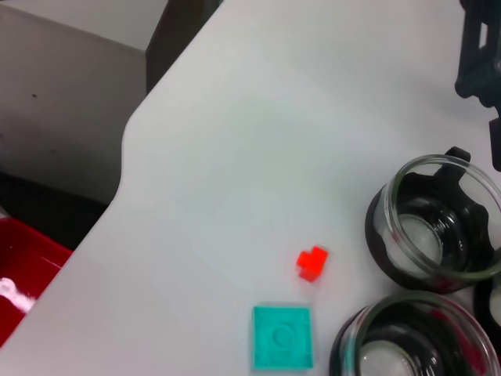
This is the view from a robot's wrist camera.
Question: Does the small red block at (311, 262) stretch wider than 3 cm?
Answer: no

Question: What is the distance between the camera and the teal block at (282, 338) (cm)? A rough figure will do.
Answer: 26 cm

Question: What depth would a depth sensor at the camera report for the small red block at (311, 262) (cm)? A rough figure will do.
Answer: 27 cm

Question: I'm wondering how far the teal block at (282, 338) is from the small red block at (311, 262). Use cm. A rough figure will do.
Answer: 4 cm

